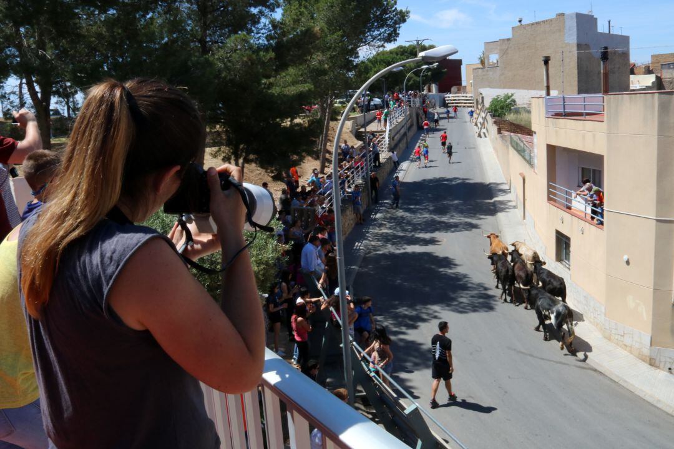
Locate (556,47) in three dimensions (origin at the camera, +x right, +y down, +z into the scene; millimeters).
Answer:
(16789, -13565, 47375)

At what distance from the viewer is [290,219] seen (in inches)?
747

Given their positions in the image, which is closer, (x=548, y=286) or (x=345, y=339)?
(x=345, y=339)

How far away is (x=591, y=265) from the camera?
58.1 feet

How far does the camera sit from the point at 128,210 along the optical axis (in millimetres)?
1471

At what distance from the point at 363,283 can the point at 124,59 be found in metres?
9.94

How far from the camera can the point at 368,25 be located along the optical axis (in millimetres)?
36812

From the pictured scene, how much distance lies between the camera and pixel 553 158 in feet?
72.8

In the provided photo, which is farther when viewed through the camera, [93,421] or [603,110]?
[603,110]

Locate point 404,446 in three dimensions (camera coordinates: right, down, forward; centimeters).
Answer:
(16, 52, 146)

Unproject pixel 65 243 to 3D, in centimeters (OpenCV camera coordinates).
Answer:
(-58, 4, 133)

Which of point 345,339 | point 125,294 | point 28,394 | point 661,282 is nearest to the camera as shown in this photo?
point 125,294

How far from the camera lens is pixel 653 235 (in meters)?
15.0

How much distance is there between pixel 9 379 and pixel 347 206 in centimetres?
2388

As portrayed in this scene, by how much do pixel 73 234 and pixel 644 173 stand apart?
1594 cm

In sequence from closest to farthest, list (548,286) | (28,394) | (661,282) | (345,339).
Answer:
1. (28,394)
2. (345,339)
3. (661,282)
4. (548,286)

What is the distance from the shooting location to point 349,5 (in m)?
32.4

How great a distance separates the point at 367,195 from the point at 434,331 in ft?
49.1

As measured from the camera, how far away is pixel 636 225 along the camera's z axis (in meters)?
15.5

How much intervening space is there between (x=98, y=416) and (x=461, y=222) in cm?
2789

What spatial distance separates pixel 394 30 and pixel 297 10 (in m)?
10.3

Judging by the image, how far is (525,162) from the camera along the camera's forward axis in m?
27.2

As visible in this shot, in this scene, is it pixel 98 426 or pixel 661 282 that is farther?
pixel 661 282
